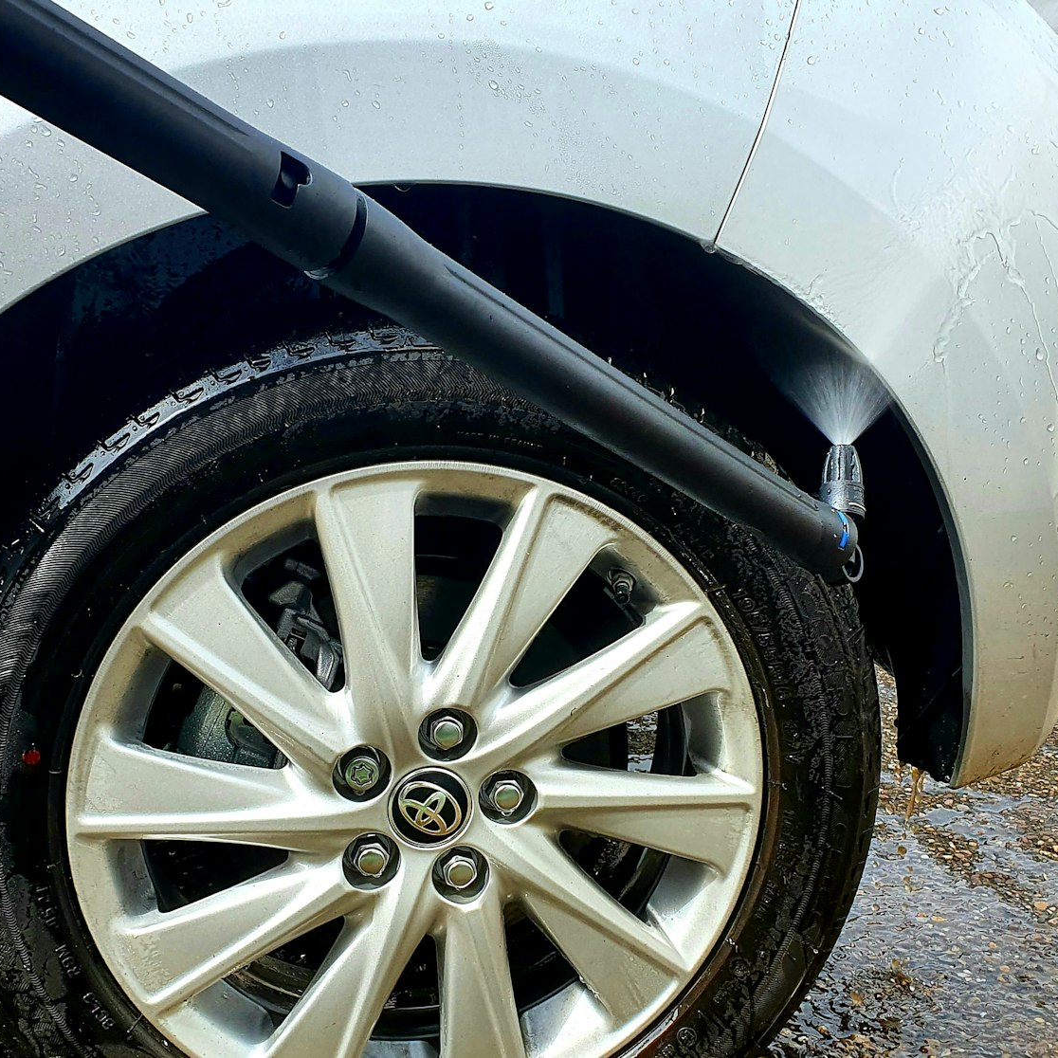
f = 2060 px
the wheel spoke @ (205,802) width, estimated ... 0.05 meters
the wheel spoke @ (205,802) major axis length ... 0.18 meters
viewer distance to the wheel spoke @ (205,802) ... 1.36 meters
